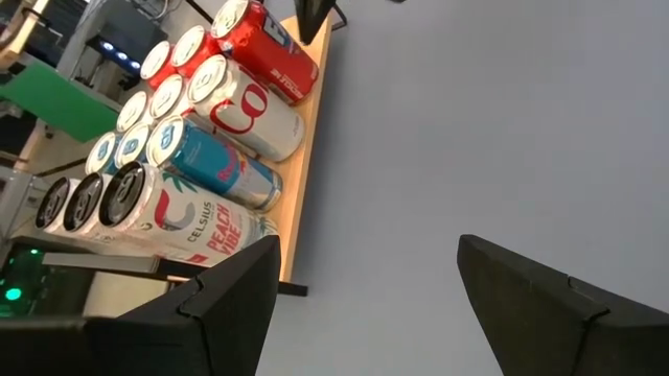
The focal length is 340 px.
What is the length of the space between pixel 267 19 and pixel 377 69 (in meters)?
0.150

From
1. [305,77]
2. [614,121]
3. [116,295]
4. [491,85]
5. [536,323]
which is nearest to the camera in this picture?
[536,323]

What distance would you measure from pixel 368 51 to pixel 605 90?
27.2 centimetres

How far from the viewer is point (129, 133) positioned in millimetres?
347

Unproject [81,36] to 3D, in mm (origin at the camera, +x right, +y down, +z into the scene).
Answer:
(-1626, -984, 2121)

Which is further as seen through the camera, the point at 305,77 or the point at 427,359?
the point at 305,77

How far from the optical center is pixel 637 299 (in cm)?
22.9

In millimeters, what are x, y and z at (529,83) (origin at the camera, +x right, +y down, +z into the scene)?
(183, -103, 320)

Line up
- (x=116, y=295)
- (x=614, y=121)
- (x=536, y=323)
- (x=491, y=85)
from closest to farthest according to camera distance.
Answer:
(x=536, y=323)
(x=614, y=121)
(x=491, y=85)
(x=116, y=295)

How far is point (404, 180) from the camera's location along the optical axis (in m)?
0.357

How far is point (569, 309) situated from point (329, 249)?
322 mm

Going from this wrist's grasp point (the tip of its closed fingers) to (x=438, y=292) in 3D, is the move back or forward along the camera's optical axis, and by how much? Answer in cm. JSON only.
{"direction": "forward", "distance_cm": 18.8}

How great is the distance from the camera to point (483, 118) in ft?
1.094

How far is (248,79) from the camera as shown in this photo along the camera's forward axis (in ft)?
1.071

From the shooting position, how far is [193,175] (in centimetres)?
30.4

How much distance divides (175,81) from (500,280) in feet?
1.231

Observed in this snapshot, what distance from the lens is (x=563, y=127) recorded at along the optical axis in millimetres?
290

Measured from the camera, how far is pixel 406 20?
0.437 meters

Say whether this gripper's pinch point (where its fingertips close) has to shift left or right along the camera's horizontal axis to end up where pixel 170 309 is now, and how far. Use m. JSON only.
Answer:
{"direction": "left", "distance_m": 0.040}

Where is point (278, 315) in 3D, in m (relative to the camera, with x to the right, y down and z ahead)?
(-0.066, 0.140, 0.379)

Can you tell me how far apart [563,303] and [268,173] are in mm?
325

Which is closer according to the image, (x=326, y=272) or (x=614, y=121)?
(x=614, y=121)

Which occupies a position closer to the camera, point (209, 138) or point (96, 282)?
point (209, 138)

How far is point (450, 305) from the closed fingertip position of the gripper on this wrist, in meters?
0.214

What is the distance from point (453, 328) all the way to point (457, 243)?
72 mm

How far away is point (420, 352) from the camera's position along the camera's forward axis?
0.945 ft

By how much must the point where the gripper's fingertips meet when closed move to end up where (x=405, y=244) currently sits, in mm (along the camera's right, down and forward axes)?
(56, 33, 221)
